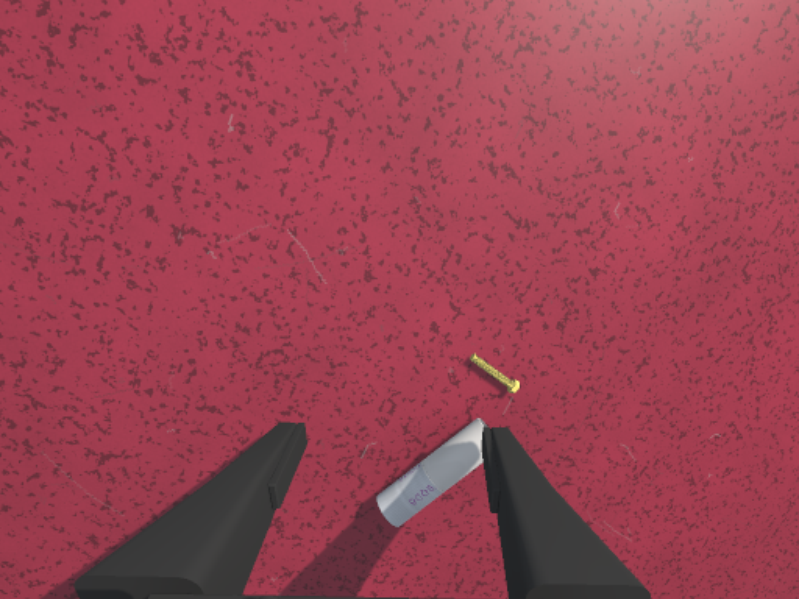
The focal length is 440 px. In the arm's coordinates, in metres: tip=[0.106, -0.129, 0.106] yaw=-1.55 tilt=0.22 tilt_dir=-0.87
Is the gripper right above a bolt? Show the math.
Bolt: pixel (497, 373)
Where the gripper would land: (391, 415)
Gap right in the picture ≈ 0.039 m
Gap up in the picture ≈ 0.017 m
Picture right, in the arm's axes = (cos(yaw), sin(yaw)) = (cos(-1.55), sin(-1.55)) = (0.021, -1.000)
Picture up, in the arm's axes = (-sin(yaw), cos(yaw)) = (1.000, 0.021)
Move = gap right × picture right + gap up × picture up = 0.039 × (0.021, -1.000) + 0.017 × (1.000, 0.021) = (0.018, -0.039) m
Goal = tip + move = (0.106, -0.129) + (0.018, -0.039) = (0.124, -0.168) m
Distance to move = √(0.018² + (-0.039)²) = 0.043 m
Lined up (within 0.02 m)? 0.043 ≥ 0.02, so no
